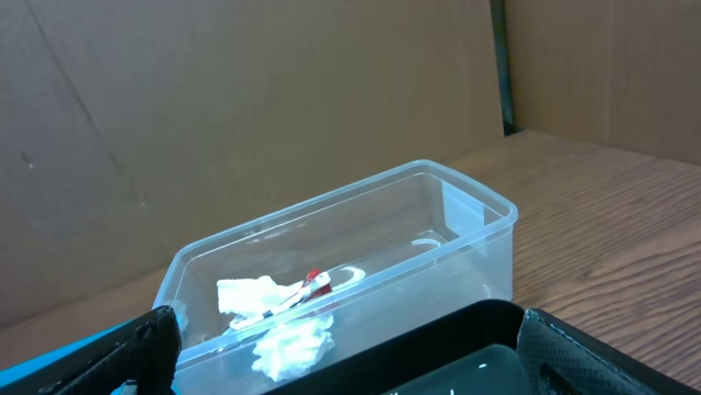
* **Euclidean distance the point at (397, 365) to the point at (620, 367) (m):** 0.237
* **the point at (470, 160)-the point at (223, 139) closer to camera:** point at (223, 139)
* **foreground pick, the point at (620, 367) vs the point at (35, 307):** point at (620, 367)
* **the point at (255, 56) compared to the point at (421, 82), nearer:** point at (255, 56)
* **the point at (397, 365) depth from viewpoint (m):** 0.276
